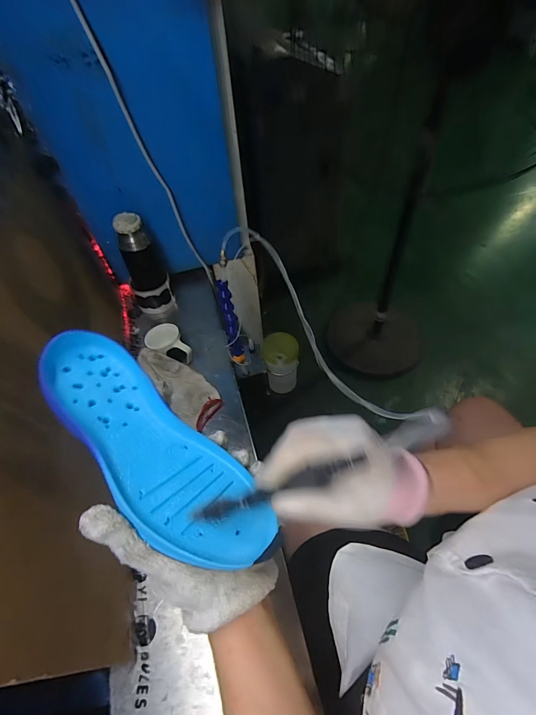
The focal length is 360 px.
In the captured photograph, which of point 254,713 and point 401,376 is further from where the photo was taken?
point 401,376

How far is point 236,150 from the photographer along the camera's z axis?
726 mm

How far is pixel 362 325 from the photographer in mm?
1923

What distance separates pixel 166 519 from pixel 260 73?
132.1 cm

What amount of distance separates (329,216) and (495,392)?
3.202 feet

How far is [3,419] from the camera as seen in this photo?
1.056 ft

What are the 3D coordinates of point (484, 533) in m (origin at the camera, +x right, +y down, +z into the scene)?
(0.157, 0.129, 0.244)

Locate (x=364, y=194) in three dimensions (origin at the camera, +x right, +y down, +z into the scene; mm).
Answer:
(395, -645, 1541)

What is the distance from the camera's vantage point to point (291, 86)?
1.180 metres

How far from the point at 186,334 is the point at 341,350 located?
1263 millimetres

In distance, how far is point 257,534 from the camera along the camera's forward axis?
273 millimetres

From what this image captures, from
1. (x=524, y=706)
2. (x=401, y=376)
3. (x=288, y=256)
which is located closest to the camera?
(x=524, y=706)

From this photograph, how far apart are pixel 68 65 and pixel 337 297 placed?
154.7 cm

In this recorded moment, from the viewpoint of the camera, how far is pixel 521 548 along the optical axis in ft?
0.714

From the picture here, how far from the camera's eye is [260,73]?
1.172 m

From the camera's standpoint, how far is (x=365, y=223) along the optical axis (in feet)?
5.464

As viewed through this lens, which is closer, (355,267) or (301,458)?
(301,458)

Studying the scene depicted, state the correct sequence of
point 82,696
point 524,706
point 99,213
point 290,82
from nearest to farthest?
1. point 524,706
2. point 82,696
3. point 99,213
4. point 290,82

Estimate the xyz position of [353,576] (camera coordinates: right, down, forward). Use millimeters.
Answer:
(84, 218, 326)

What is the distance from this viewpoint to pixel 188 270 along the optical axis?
810 mm

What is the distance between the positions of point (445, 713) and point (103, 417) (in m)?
0.298

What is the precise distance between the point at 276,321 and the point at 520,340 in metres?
1.207

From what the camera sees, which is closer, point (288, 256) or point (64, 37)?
point (64, 37)
